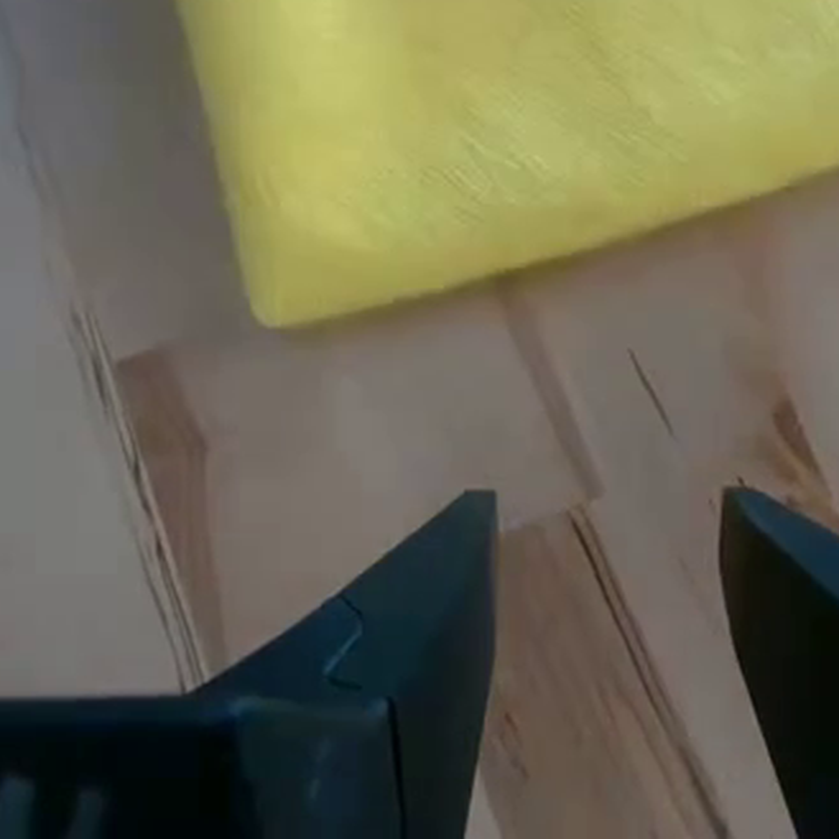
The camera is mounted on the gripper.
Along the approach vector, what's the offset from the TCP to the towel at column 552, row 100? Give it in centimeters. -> 7.3 centimeters
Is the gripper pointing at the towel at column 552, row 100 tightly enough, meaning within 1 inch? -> no
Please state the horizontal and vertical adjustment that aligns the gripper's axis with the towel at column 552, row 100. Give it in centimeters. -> left by 0.8 centimeters, then up by 5.1 centimeters
